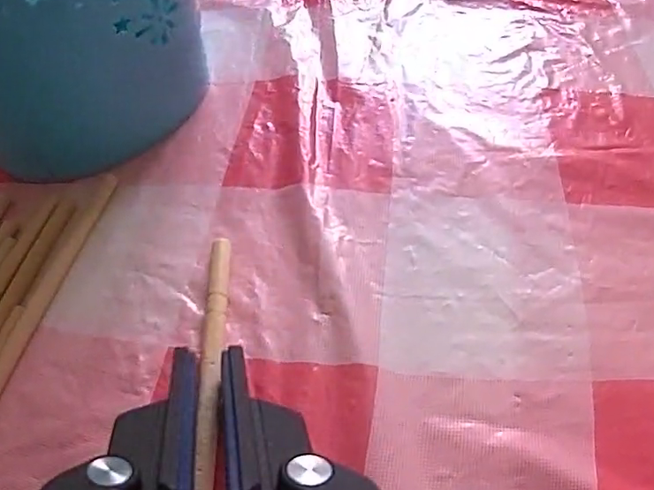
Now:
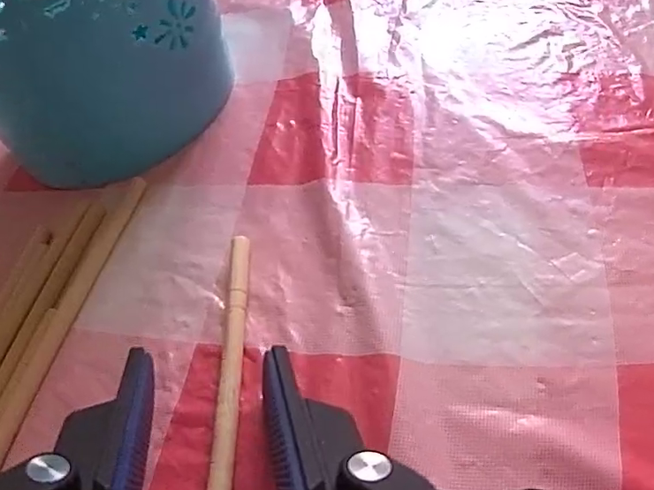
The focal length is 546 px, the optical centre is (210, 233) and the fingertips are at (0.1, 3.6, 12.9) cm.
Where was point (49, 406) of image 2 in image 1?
[14, 407]
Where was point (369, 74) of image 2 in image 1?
[349, 80]
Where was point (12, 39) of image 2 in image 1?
out of view
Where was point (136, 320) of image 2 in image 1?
[105, 321]
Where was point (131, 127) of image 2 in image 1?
[104, 122]
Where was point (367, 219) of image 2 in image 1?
[344, 226]
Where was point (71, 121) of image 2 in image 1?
[43, 112]
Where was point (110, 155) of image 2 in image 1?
[80, 150]
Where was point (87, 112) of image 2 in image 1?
[60, 104]
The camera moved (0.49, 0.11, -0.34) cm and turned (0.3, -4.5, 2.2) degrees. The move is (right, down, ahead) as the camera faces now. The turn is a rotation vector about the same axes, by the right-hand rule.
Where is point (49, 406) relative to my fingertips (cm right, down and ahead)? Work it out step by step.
Same point in image 1: (14, 407)
Lens distortion: too large to triangulate
Estimated depth ~ 14.4 cm
Right of the camera ~ -4.5 cm
Down from the camera ~ 4.9 cm
From the fingertips = (right, down, depth) - fingertips = (-4.5, 4.9, 14.4) - (0.1, 3.6, 12.9) = (-4.6, 1.3, 1.5) cm
Between the fingers? maybe
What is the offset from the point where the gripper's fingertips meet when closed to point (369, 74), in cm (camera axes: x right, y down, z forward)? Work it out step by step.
Same point in image 1: (349, 80)
Lens distortion: too large to triangulate
Estimated depth ~ 18.9 cm
Right of the camera ~ 5.9 cm
Down from the camera ~ -5.9 cm
From the fingertips = (right, down, depth) - fingertips = (5.9, -5.9, 18.9) - (0.1, 3.6, 12.9) = (5.8, -9.5, 6.0) cm
Between the fingers? no
